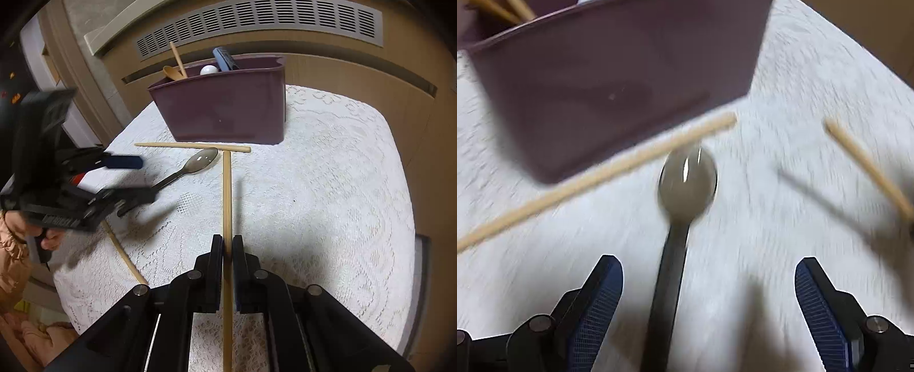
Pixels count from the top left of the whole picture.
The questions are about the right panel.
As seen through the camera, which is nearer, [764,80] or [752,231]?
[752,231]

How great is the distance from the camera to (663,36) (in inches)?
5.76

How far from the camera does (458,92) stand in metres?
0.224

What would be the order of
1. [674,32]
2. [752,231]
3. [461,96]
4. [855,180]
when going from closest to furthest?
[674,32], [752,231], [855,180], [461,96]

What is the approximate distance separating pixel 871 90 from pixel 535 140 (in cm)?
28.8

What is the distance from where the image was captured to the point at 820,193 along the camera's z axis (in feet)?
0.620

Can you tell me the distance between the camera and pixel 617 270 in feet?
0.367

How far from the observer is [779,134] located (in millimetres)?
215

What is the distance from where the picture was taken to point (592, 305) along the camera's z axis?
8.7 centimetres

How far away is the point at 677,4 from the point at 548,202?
0.429 feet

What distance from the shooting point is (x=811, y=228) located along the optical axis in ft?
0.575

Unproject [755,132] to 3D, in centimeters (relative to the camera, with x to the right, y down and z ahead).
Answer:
(4.9, -3.7, 21.4)

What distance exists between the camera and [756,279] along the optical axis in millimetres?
158

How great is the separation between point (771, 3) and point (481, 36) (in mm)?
171

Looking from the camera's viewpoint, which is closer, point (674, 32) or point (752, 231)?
point (674, 32)

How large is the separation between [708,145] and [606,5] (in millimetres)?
114

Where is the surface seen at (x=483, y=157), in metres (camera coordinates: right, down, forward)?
(-0.146, -0.019, 0.191)
